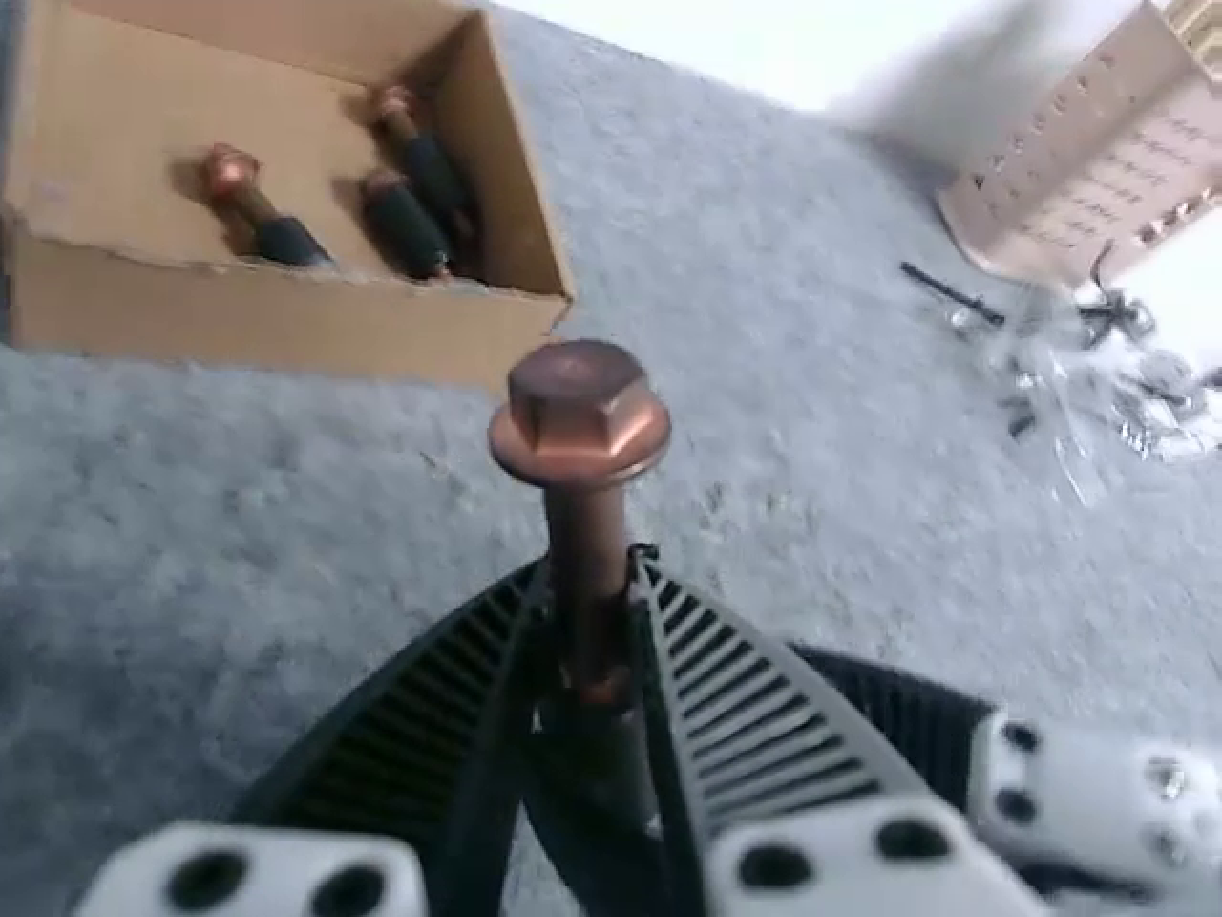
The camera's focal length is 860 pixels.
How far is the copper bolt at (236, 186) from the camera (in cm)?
27.0
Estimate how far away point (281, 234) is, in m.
0.268
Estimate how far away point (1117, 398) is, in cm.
53.3
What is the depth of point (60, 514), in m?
0.208
